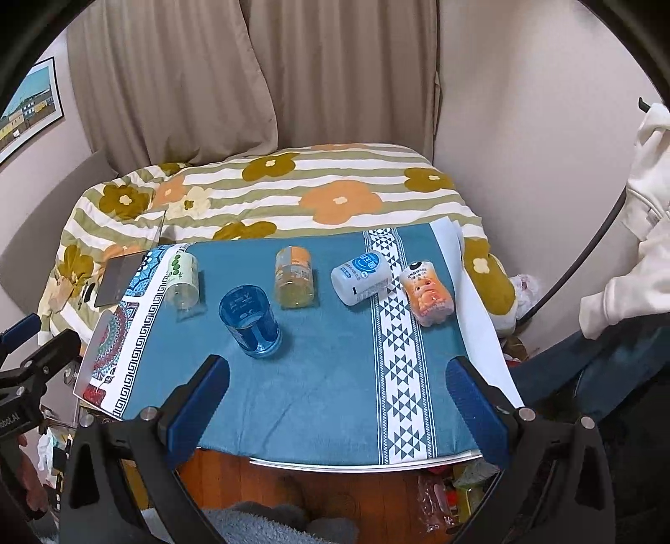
1. If the blue label at pixel (366, 263) had to go to where the blue cup at pixel (245, 310) is, what would the move be in the camera's left/right, up/down and forward/back directions?
1) 16.7 cm left / 6.6 cm up / 2.8 cm back
2) 16.7 cm right / 6.6 cm down / 2.8 cm back
3) 16.7 cm left / 6.6 cm down / 2.8 cm back
4) 16.7 cm right / 6.6 cm up / 2.8 cm back
3) 16.7 cm left / 6.6 cm down / 2.8 cm back
2. in this photo, which way does the orange cartoon cup at pixel (431, 303) have to slide to end up at the blue cup at pixel (245, 310): right or left?
1) left
2) right
1) left
